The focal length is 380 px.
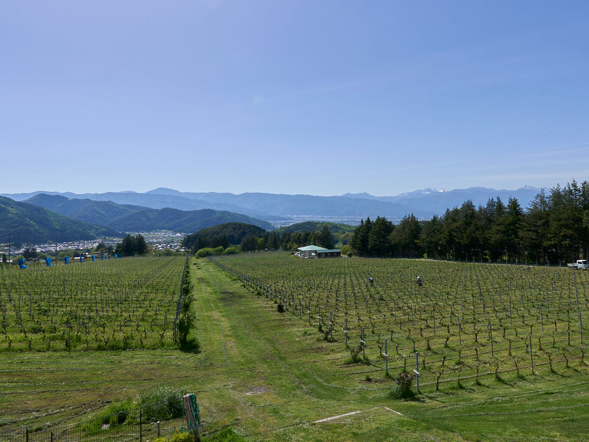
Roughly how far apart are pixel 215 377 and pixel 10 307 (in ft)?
86.0

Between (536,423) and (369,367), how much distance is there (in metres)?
7.30

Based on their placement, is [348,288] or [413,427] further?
[348,288]

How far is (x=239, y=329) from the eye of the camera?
25548mm

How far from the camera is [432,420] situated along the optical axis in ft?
37.1

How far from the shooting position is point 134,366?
1873cm

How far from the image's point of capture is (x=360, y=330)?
912 inches

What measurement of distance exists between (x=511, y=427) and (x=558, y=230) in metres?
59.1

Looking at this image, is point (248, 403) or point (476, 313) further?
point (476, 313)

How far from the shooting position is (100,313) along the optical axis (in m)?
31.1

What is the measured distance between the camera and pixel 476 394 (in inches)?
526

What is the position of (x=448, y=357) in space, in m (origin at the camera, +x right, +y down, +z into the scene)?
(7.07, 6.21, 17.55)

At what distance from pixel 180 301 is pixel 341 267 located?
129 feet

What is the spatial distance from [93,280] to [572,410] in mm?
58359

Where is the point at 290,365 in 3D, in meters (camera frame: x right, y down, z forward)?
(-0.15, 6.67, 18.07)

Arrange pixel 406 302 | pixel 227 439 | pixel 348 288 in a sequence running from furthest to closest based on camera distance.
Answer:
pixel 348 288 > pixel 406 302 > pixel 227 439

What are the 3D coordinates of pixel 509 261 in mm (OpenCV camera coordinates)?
(39784, 7553, 69494)

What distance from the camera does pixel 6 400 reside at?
1470 cm

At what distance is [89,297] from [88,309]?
25.4 feet

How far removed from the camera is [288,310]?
102ft

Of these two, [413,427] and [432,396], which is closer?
[413,427]

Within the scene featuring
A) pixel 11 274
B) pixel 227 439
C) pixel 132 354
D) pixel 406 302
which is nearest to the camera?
pixel 227 439

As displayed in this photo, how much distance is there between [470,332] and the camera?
2155cm
